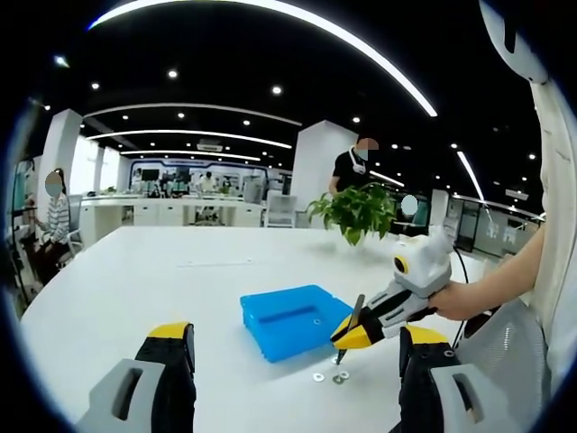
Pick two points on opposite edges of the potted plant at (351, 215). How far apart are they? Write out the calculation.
Physical span ≈ 24.4 cm
Opposite edges: (346, 189), (358, 244)
Span in pixels = √((358 - 346)² + (244 - 189)²) = 56 px
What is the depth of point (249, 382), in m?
0.18
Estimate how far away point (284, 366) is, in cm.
22.5
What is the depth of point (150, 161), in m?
4.20
